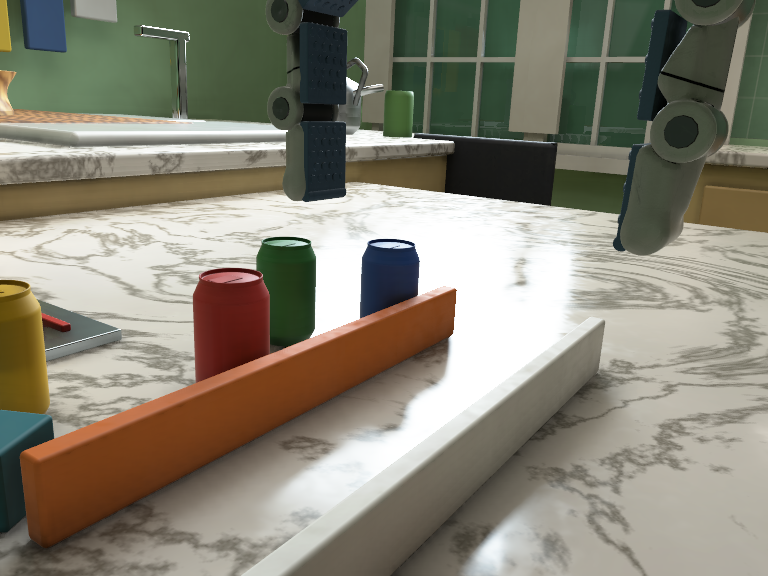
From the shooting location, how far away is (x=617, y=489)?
1.434 ft

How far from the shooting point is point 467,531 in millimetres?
386

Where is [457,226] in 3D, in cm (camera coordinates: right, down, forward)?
(15.6, -13.1, 139.4)

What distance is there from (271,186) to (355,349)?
1315 millimetres

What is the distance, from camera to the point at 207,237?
116.8 centimetres

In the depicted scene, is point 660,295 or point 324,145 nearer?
point 324,145

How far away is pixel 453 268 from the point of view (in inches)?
40.32

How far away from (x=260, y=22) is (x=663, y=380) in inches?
157.78

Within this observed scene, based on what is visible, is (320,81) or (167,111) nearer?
(320,81)

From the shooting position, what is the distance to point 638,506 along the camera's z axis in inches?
16.50

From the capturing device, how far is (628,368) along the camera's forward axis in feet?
2.13

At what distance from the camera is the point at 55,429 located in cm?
48.1

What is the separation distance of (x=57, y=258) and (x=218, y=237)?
0.28 m

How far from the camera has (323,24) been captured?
0.757 feet

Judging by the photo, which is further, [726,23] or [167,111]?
[167,111]

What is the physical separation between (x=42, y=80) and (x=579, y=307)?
3040mm

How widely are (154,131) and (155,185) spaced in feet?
0.66

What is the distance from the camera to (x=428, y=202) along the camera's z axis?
1730 mm

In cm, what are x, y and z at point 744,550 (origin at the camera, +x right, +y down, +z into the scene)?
(20.9, 15.2, 38.1)

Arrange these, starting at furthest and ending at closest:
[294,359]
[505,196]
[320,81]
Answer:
[505,196] → [294,359] → [320,81]

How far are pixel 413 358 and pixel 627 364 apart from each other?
21.6cm

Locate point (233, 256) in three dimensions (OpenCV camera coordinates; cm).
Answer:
(-23.7, -5.0, 103.6)

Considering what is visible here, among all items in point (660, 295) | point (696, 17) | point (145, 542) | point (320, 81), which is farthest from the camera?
point (660, 295)
